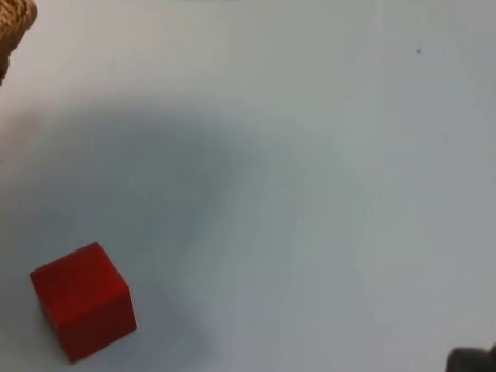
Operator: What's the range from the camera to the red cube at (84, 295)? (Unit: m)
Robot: 0.417 m.
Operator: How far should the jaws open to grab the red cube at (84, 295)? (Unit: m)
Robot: 0.053 m.
